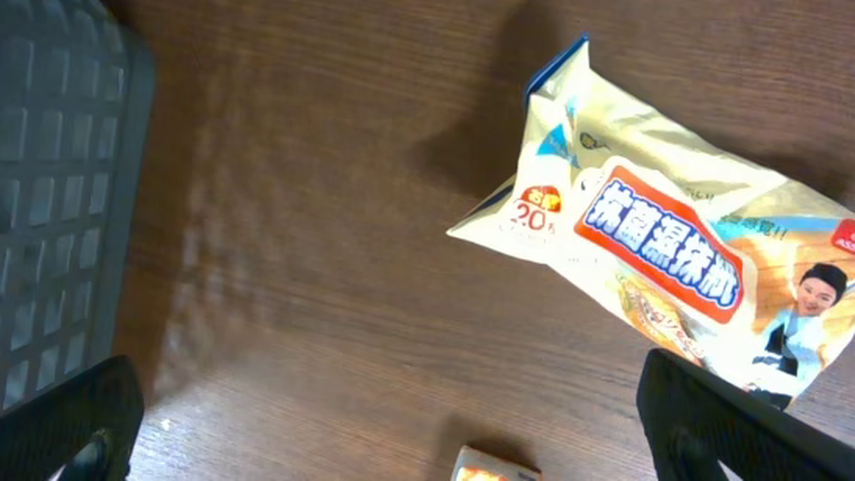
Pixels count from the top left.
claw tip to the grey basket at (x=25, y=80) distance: 0.254m
